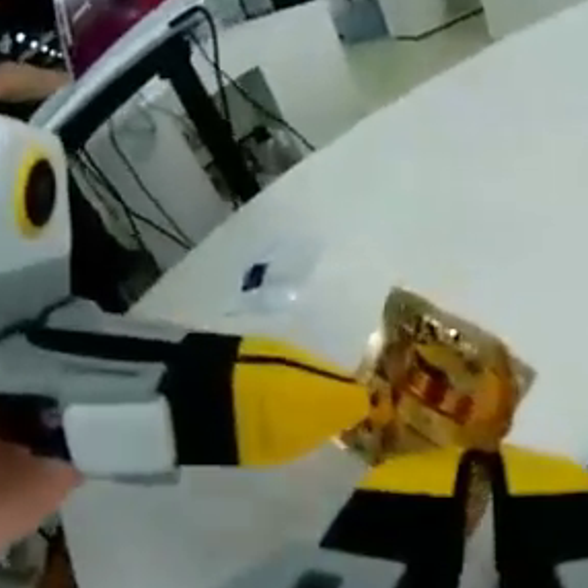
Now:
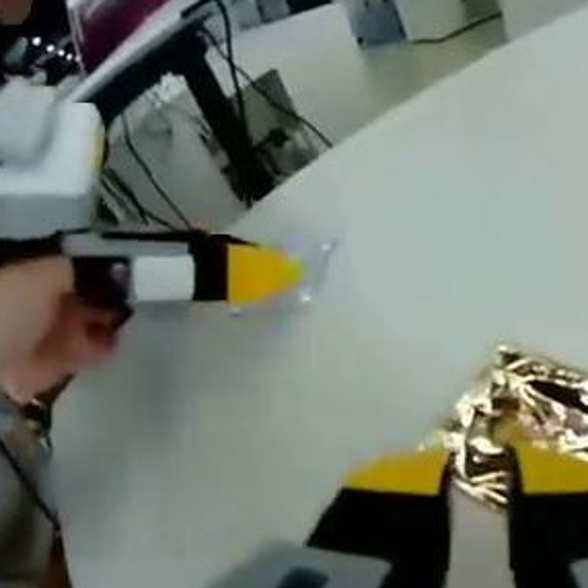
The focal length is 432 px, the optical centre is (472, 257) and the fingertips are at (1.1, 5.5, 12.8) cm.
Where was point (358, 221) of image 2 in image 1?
[341, 226]
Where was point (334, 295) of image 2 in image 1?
[320, 294]
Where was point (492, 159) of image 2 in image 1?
[465, 168]
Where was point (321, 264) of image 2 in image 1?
[307, 268]
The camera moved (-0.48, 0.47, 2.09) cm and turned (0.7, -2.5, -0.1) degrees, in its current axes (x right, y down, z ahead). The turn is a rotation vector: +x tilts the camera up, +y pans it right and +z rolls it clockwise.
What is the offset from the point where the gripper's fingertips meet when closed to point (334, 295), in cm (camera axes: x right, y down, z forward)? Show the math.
Match in image 1: (320, 294)
Lens distortion: small
Without the rotation = (320, 294) rotated by (-0.7, 2.5, 0.1) degrees = (341, 299)
Parallax in x = 341 - 334 = 7 px, too small to triangulate
Depth by eye: about 23.5 cm
Right of the camera: about -7.8 cm
Down from the camera: about 2.1 cm
Offset = (right, down, depth) - fingertips = (-7.8, 2.1, 23.5) - (1.1, 5.5, 12.8) = (-8.9, -3.4, 10.7) cm
If I closed now, would that point be between the fingertips? no
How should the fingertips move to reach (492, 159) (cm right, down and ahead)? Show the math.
Match in image 1: (465, 168)
Lens distortion: too large to triangulate
Depth by eye: about 29.4 cm
Right of the camera = (x - centre x) * depth / focal length = (492 - 472) * 29.4 / 432 = 1.4 cm
Down from the camera = (y - centre y) * depth / focal length = (159 - 257) * 29.4 / 432 = -6.7 cm
Offset = (right, down, depth) - fingertips = (1.4, -6.7, 29.4) - (1.1, 5.5, 12.8) = (0.3, -12.2, 16.6) cm
If I closed now, would that point be between the fingertips? no
